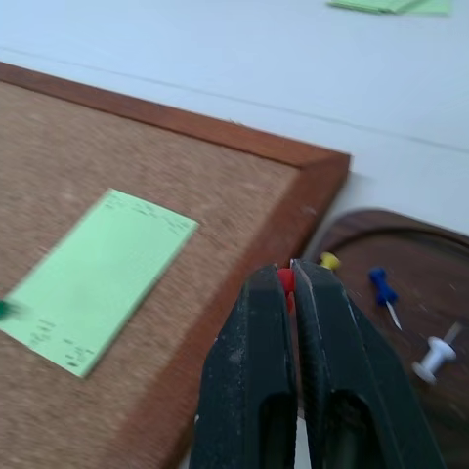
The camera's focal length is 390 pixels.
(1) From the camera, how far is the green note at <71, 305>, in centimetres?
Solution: 14.9
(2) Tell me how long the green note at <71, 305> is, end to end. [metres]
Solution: 0.077
